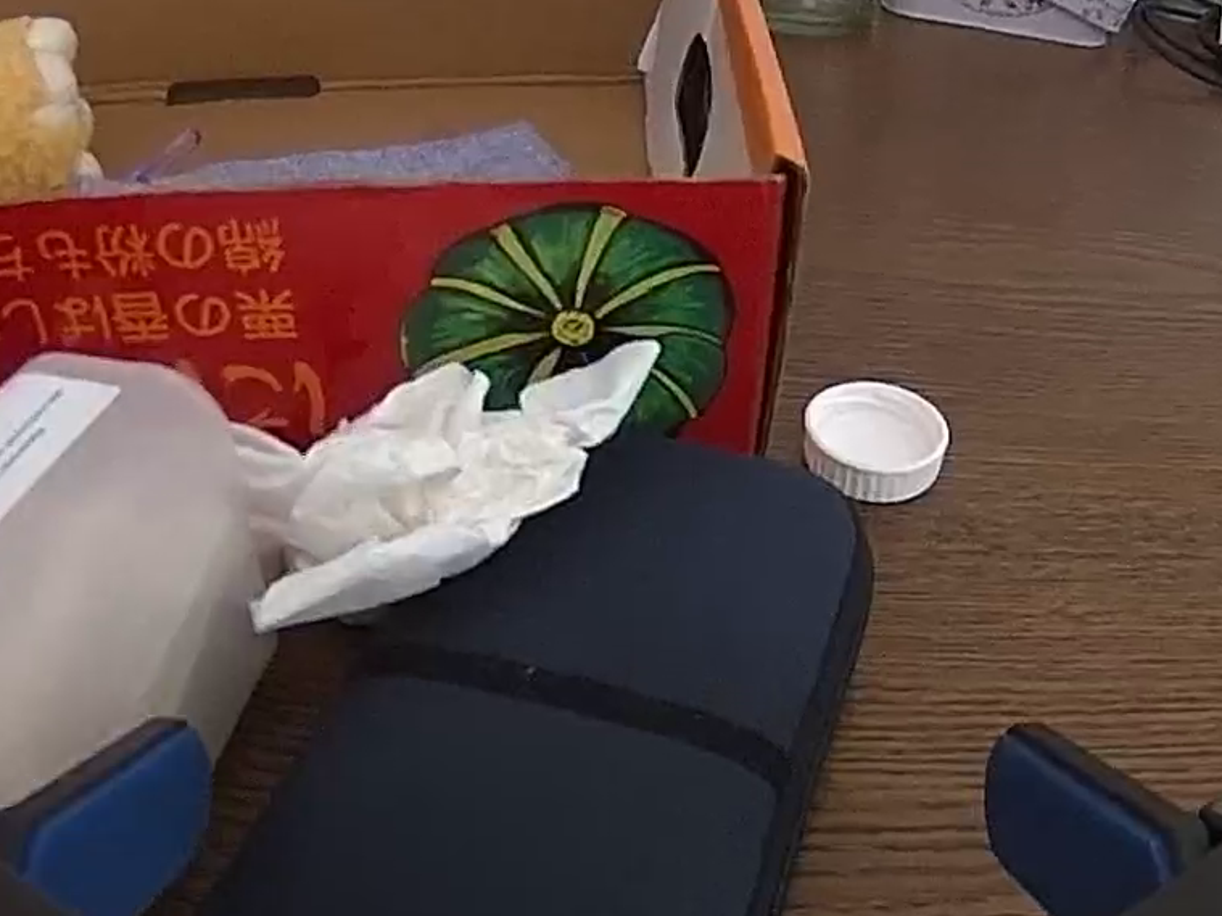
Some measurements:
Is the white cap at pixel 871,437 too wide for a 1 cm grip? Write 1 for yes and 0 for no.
1
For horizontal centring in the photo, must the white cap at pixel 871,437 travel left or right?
left
